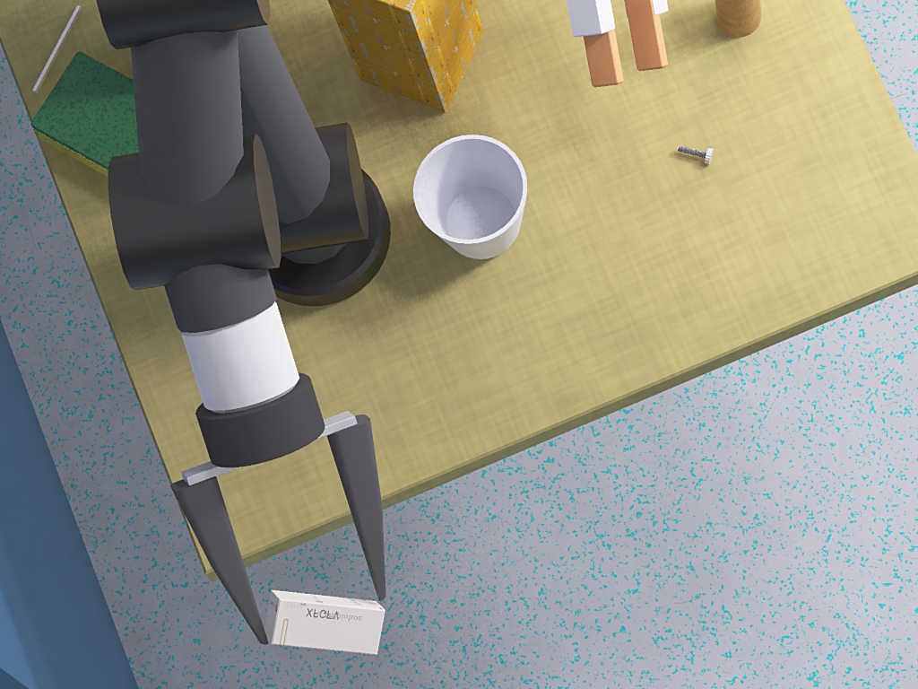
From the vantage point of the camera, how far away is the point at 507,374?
8.041ft

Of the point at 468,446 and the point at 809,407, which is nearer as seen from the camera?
the point at 468,446

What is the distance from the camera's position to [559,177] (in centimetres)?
248.9

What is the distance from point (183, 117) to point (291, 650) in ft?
3.755

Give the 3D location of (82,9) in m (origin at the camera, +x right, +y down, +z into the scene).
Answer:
(-0.296, -0.263, 2.573)

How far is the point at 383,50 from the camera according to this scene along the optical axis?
95.66 inches

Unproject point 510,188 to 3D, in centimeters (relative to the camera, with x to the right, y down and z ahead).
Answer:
(3.9, -11.7, 246.5)

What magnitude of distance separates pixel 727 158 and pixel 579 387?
20.9 cm

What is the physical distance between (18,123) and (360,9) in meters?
0.976

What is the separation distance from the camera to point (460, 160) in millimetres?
2449

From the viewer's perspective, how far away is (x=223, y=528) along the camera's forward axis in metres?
2.141

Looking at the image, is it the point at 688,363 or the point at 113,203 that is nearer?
the point at 113,203

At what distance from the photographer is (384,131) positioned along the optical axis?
99.05 inches

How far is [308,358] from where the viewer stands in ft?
8.112

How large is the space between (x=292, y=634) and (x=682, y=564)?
950 mm

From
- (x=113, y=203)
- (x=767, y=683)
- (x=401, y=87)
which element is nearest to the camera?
(x=113, y=203)

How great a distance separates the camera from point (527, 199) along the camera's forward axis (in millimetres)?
2487

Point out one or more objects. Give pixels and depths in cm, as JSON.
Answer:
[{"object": "box", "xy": [324, 623], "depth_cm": 217.1}, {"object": "bolt", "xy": [698, 153], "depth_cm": 247.3}]
